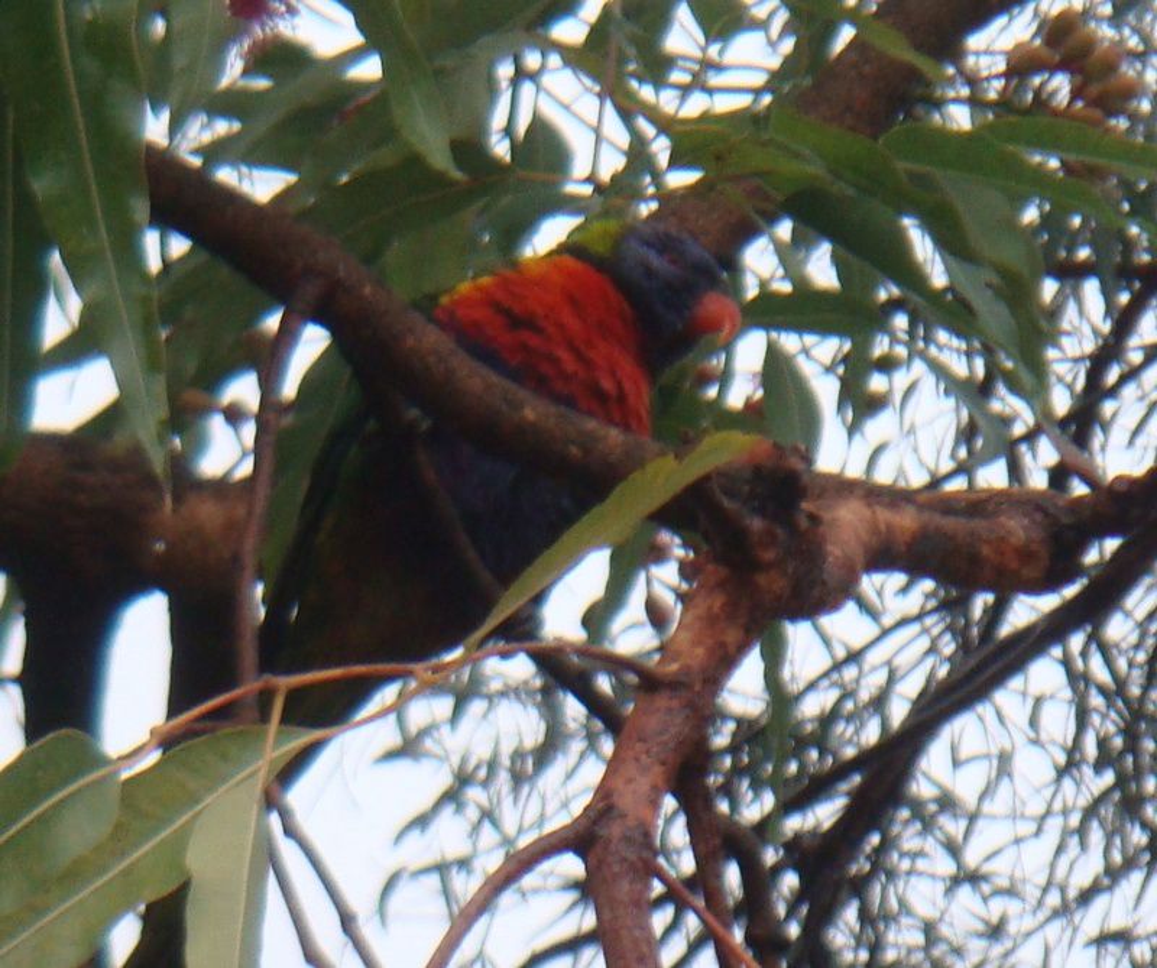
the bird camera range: 103 cm
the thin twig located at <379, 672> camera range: 69 cm
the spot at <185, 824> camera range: 68 cm
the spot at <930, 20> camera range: 112 cm
